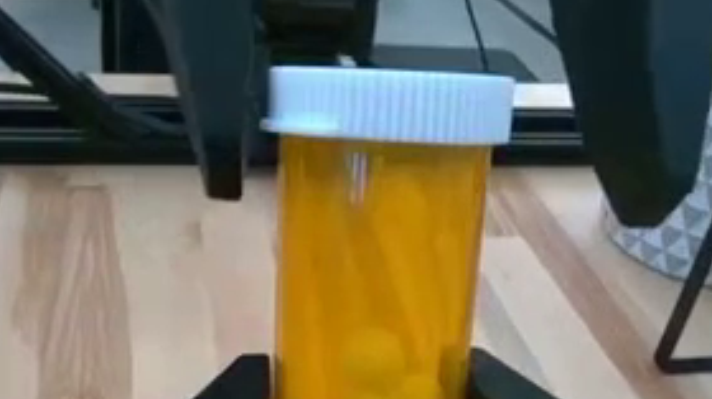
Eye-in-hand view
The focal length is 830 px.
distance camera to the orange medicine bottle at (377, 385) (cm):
9
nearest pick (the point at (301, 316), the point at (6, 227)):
point at (301, 316)
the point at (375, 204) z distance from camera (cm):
8
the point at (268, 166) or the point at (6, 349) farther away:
point at (268, 166)
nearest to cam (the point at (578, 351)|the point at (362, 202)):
point at (362, 202)
